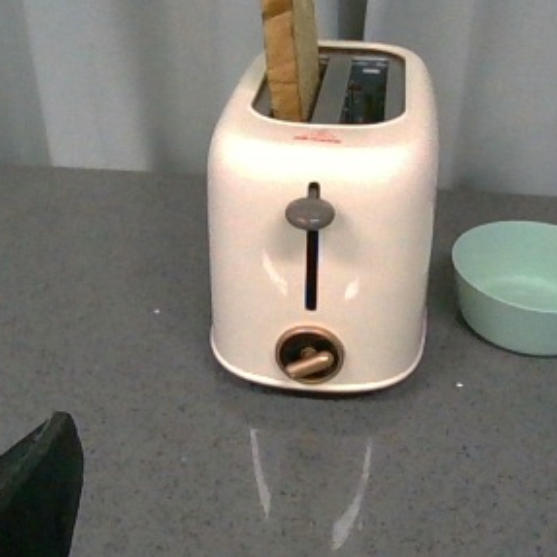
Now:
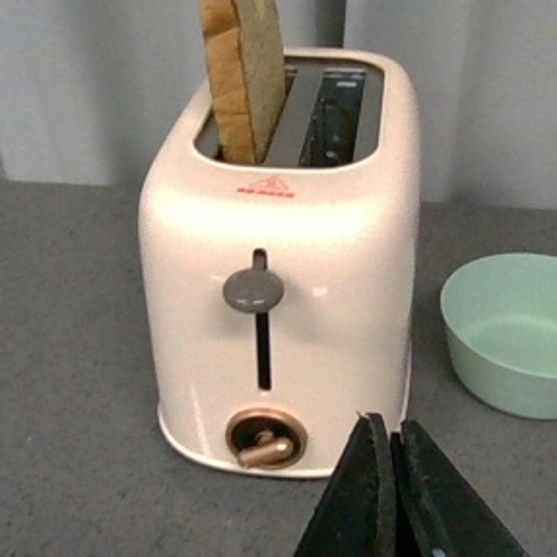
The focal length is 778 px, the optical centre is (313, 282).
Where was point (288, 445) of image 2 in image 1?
[329, 358]
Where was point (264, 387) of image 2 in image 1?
[310, 307]
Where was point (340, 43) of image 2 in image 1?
[362, 38]
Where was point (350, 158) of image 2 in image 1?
[382, 119]
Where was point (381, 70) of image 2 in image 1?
[401, 59]
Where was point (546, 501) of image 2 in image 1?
[544, 416]
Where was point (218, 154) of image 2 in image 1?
[271, 115]
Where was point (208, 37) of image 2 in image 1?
[266, 19]
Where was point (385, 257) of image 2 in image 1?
[414, 195]
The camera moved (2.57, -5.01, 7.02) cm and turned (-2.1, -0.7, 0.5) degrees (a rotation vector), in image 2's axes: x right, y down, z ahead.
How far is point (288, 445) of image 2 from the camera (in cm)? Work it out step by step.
Same point in image 1: (329, 358)
Lens distortion: small
Corrected for the turn = (329, 358) rotated by (2.1, 0.7, -0.5) degrees = (339, 329)
Parallax in y = 329 - 445 = -116 px
Pixels from centre = 329 - 282 = 47 px
Depth = (focal length * move down - pixels from centre * move ahead) / parallax = (778 * (-5.01) - 47 * 7.02) / (-116) = (-3897.78 - 329.94) / (-116) = -4227.72 / (-116) = 36.4 cm
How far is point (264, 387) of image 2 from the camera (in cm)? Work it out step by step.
Same point in image 1: (310, 307)
Lens distortion: small
Corrected for the turn = (310, 307) rotated by (2.1, 0.7, -0.5) degrees = (320, 278)
Parallax in y = 278 - 387 = -109 px
Pixels from centre = 278 - 282 = -4 px
Depth = (focal length * move down - pixels from centre * move ahead) / parallax = (778 * (-5.01) - (-4) * 7.02) / (-109) = (-3897.78 - (-28.08)) / (-109) = -3869.7 / (-109) = 35.5 cm
